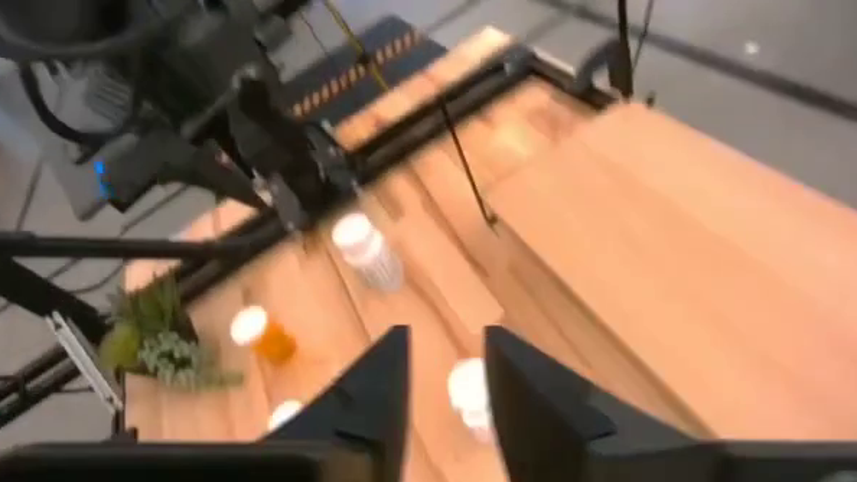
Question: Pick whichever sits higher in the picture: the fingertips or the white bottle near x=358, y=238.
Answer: The white bottle near x=358, y=238.

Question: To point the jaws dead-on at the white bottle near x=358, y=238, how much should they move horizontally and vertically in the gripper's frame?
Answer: Left: 2.4 inches / down: 3.7 inches.

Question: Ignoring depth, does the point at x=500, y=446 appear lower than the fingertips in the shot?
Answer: Yes.

